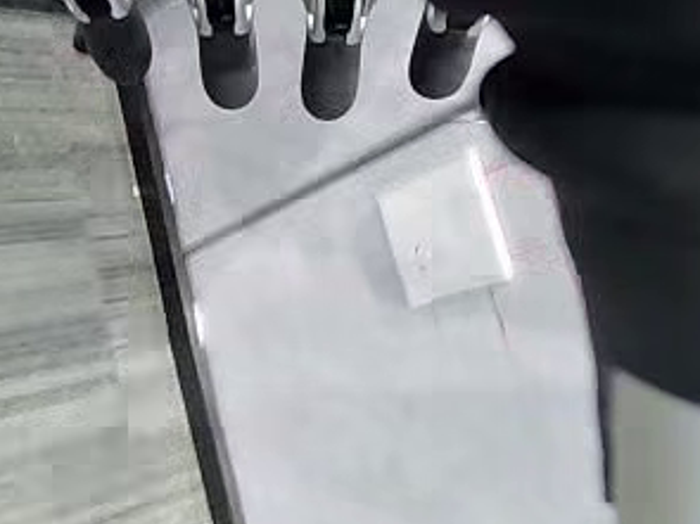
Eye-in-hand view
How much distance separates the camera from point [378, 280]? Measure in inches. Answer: 21.3 in
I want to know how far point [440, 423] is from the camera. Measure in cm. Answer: 51.2 cm
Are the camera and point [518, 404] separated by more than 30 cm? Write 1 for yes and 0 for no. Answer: 1
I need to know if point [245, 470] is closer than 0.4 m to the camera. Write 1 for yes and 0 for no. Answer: 0
